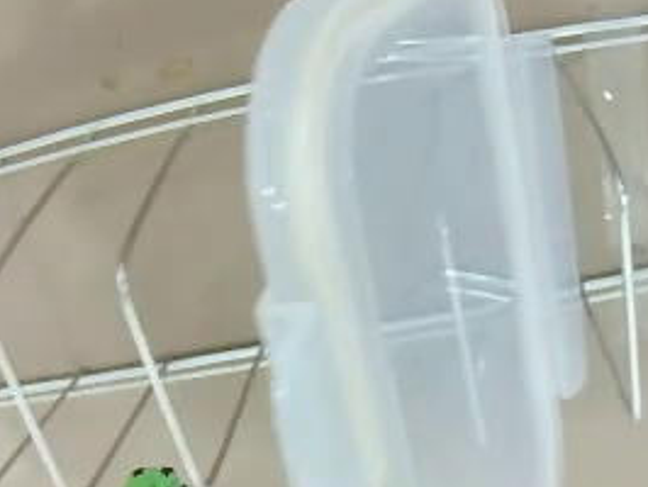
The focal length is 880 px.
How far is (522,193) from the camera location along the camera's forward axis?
265 millimetres

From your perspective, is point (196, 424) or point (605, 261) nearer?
point (605, 261)

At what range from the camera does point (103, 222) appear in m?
0.301

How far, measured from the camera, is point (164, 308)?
31.1 centimetres

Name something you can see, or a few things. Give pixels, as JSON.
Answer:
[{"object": "lid", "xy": [405, 337]}, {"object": "wire rack", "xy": [54, 337]}]

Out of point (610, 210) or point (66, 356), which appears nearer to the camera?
point (610, 210)

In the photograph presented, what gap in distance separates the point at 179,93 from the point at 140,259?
6.1cm

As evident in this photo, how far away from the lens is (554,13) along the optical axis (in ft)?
0.832

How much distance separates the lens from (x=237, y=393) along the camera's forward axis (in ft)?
1.060

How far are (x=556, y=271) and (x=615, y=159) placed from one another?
43 mm

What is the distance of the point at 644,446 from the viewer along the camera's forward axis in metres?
0.310

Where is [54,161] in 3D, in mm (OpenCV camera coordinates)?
(-93, -28, 295)

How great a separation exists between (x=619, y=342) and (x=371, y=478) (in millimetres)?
199

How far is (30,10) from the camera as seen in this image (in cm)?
27.5

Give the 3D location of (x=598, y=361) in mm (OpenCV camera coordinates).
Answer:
(96, 42, 298)

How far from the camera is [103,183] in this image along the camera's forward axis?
0.295 meters

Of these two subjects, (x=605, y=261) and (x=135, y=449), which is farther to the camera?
(x=135, y=449)

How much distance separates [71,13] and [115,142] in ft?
0.147
